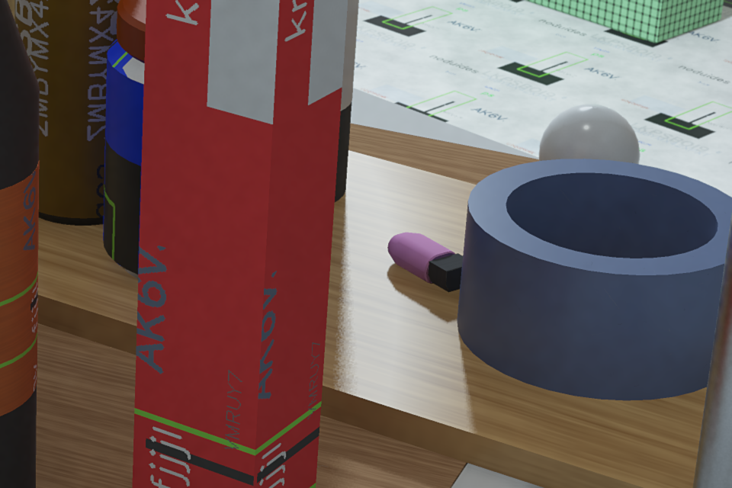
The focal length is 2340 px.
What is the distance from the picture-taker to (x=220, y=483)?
0.710 metres

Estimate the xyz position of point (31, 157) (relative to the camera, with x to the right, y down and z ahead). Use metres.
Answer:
(-0.099, -0.026, 0.693)

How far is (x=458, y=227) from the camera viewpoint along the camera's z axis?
3.077ft

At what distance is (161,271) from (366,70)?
8.577 ft

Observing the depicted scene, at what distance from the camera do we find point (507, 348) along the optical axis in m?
0.819

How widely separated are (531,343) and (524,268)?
2.7 centimetres

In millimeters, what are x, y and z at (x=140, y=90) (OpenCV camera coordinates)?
(-80, -55, 835)

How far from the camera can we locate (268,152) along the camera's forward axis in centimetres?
66.0

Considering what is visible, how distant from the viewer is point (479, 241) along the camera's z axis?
82.2cm

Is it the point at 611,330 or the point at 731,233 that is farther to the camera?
the point at 611,330

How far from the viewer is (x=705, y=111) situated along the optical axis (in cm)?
323.5

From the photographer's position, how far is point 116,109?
0.850 meters

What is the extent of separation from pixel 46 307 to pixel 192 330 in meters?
0.174

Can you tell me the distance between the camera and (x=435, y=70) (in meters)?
3.314

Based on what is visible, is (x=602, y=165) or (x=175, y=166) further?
(x=602, y=165)

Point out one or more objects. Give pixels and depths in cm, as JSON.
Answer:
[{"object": "plug", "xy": [427, 260], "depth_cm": 88.2}]

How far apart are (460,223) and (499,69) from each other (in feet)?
7.906

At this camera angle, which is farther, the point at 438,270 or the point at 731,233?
the point at 438,270
